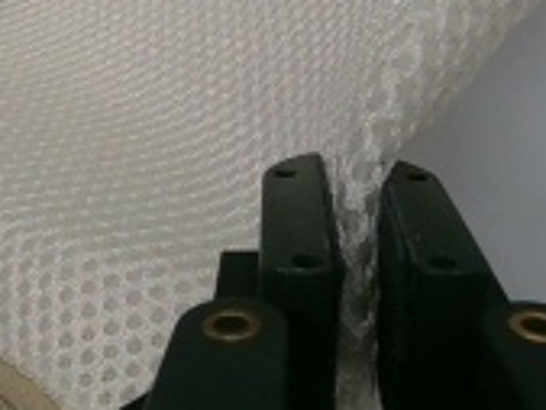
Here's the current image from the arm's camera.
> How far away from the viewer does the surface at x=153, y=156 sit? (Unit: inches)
About 6.2 in.
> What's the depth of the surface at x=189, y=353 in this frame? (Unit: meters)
About 0.066 m.
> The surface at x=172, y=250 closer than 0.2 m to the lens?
Yes.
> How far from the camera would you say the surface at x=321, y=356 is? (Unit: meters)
About 0.080 m.
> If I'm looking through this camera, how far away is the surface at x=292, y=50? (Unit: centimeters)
About 15.9 cm.
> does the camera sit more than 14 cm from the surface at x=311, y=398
No.
